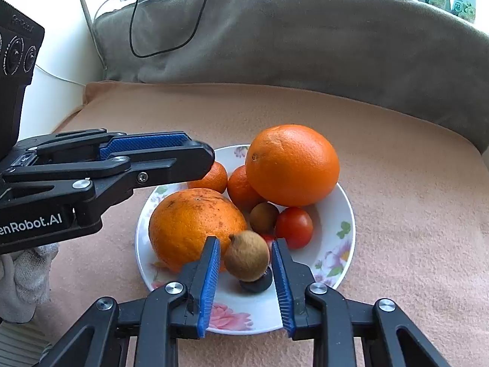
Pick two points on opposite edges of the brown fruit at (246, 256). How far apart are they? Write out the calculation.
Real size ≈ 2.9 cm
Edges: (236, 279), (258, 234)
Apparent size = √((258 - 236)² + (279 - 234)²) = 50 px
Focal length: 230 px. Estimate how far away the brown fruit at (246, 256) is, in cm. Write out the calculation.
Distance = focal length · real size / apparent size = 230 · 2.9 / 50 = 13.3 cm
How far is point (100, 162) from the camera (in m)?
0.086
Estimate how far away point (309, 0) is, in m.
0.216
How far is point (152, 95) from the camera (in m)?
0.414
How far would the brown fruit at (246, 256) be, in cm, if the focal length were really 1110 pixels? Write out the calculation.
Distance = focal length · real size / apparent size = 1110 · 2.9 / 50 = 64.4 cm
